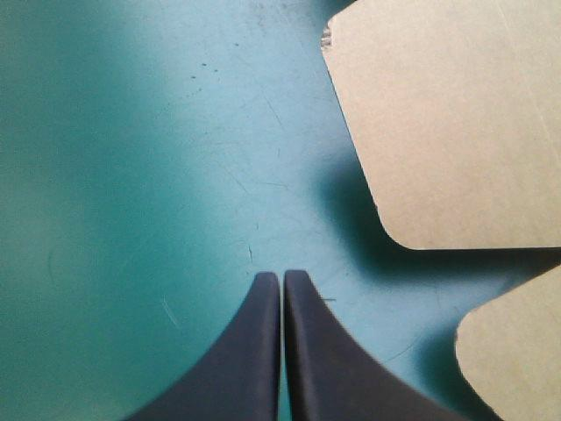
1. How far does the camera sit from the point at (x=509, y=158)?
(A) 0.06 metres (B) 0.11 metres (C) 0.18 metres (D) 0.04 metres
(C) 0.18 metres
2. the depth at the point at (x=232, y=29)?
(A) 0.33 metres (B) 0.16 metres (C) 0.68 metres (D) 1.40 metres
(A) 0.33 metres
3. How far away does the point at (x=27, y=380) sit from the point where this was shot?
(A) 0.12 metres (B) 0.22 metres (C) 0.39 metres
(B) 0.22 metres
4. Distance of the point at (x=370, y=96) from the lens?
(A) 0.20 metres (B) 0.11 metres
(A) 0.20 metres
5. What's the camera depth reading for the point at (x=74, y=218)?
(A) 0.26 metres (B) 0.19 metres
(A) 0.26 metres
6. Between the point at (x=440, y=180) and the point at (x=370, y=96), what's the distance?
(A) 0.05 metres (B) 0.07 metres
(A) 0.05 metres
7. Distance of the point at (x=440, y=180) from the lens?
(A) 0.10 metres (B) 0.19 metres (C) 0.06 metres
(B) 0.19 metres
8. need distance the point at (x=27, y=380) to the point at (x=74, y=218)
(A) 0.15 metres (B) 0.09 metres
(B) 0.09 metres
